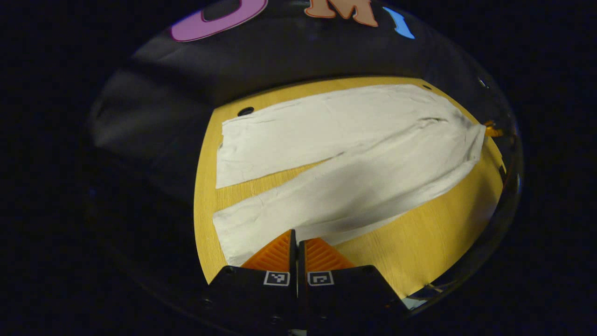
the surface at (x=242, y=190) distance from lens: 239 millimeters
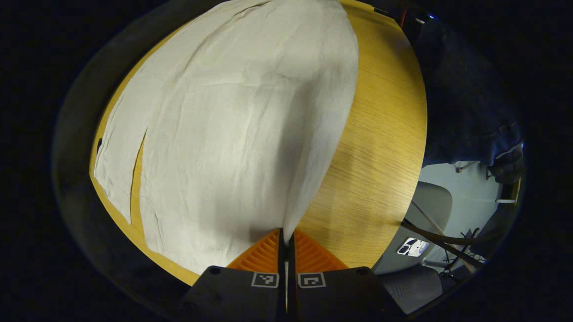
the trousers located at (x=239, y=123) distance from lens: 138 millimeters
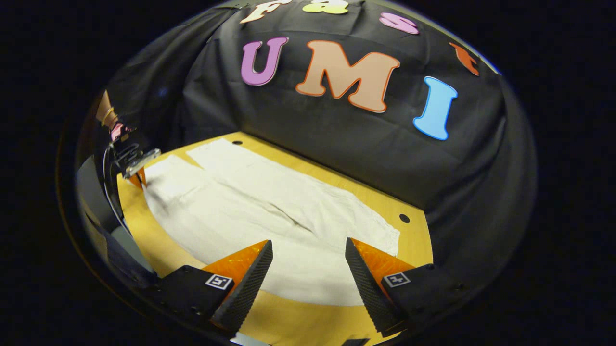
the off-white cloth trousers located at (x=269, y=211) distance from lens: 367 millimeters
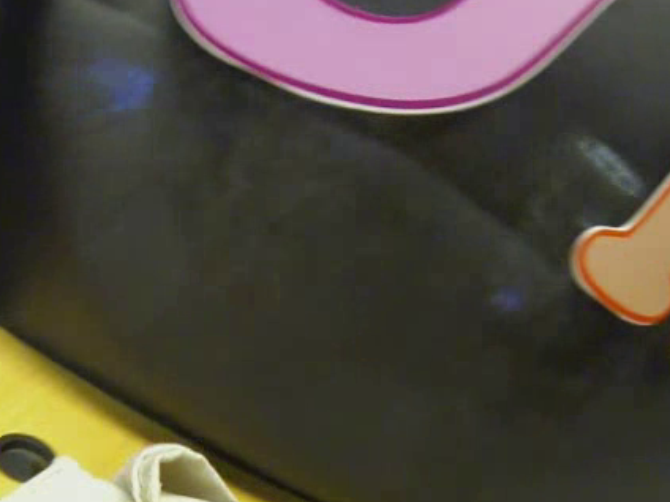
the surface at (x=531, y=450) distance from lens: 351 millimeters
